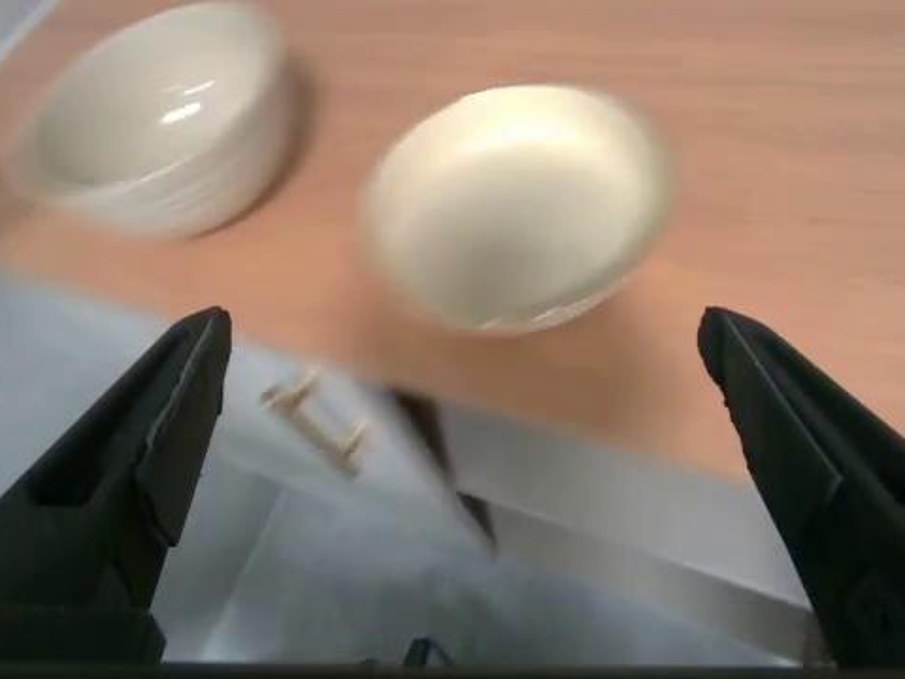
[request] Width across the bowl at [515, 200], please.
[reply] approx. 146 mm
